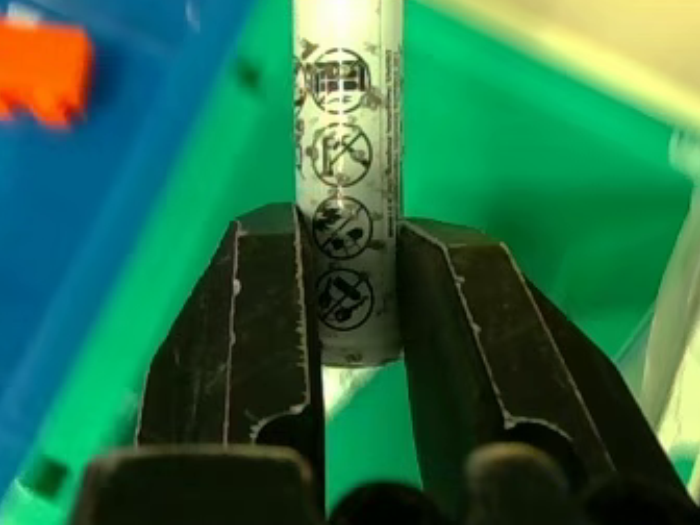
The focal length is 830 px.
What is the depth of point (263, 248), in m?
0.089
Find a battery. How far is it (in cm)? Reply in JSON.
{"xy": [346, 161], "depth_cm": 10.1}
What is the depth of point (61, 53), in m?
0.218
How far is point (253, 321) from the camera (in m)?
0.071
